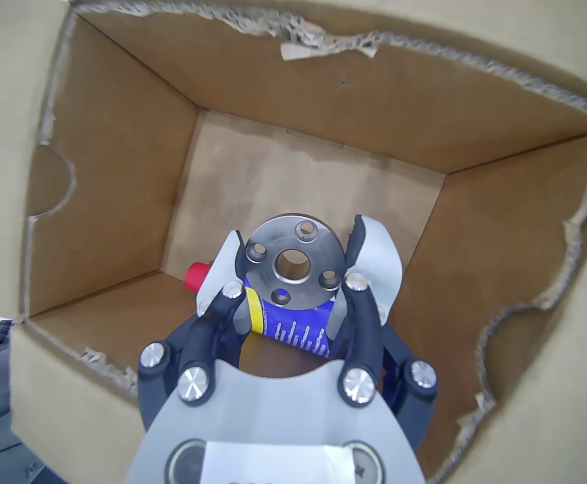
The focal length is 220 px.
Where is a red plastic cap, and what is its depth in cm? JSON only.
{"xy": [195, 277], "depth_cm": 22.9}
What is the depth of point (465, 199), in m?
0.17
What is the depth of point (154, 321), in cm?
19.8
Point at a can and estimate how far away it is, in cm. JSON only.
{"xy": [294, 332], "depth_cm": 19.6}
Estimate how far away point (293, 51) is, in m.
0.10
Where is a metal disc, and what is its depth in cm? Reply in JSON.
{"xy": [315, 260], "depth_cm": 11.2}
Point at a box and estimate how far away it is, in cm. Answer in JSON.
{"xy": [321, 114], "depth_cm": 17.7}
